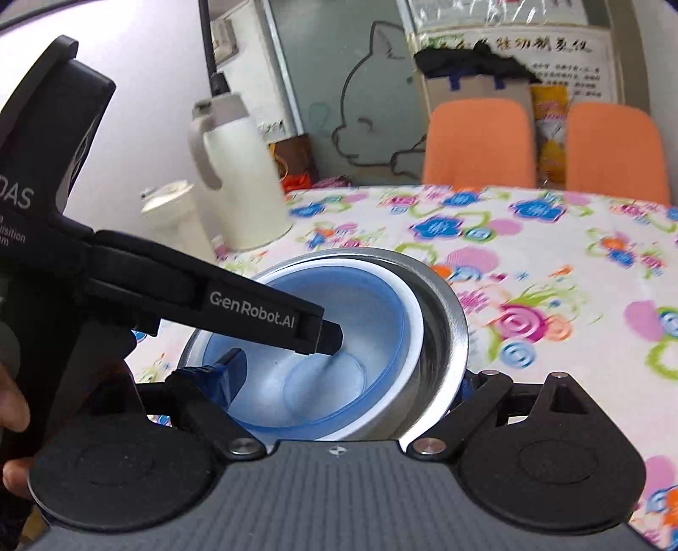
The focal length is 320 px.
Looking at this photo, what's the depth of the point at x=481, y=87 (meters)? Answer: The point at x=481, y=87 sits about 0.935 meters away.
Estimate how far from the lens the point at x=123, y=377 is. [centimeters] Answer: Approximately 7.6 centimeters.
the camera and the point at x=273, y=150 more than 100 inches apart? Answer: no
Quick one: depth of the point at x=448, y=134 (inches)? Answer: About 34.1 inches from the camera.
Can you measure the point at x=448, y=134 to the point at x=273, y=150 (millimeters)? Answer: They're about 1062 millimeters apart.
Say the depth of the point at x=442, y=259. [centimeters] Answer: Close to 34.8 centimeters.
